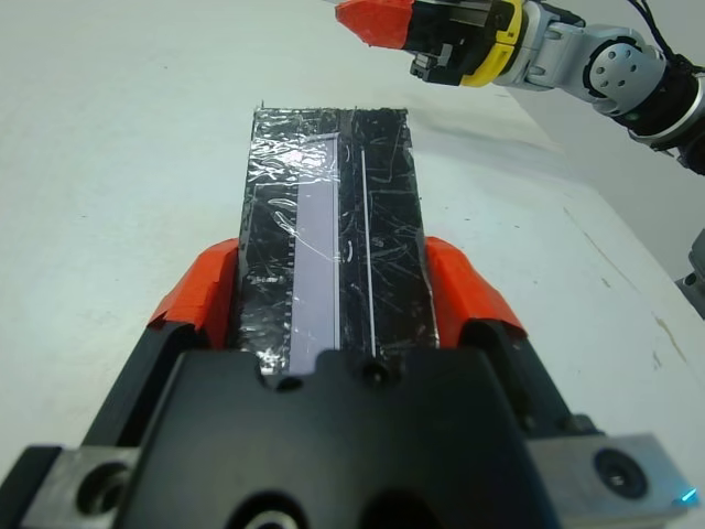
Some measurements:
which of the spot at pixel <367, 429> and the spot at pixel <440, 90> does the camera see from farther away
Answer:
The spot at pixel <440, 90>
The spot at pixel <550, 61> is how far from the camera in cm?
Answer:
24.2 cm
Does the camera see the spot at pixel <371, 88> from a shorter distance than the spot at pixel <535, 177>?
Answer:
No
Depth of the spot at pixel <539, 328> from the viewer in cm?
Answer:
15.4 cm
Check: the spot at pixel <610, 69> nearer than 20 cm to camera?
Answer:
No
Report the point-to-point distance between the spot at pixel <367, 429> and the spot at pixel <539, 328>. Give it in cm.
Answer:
14.2 cm
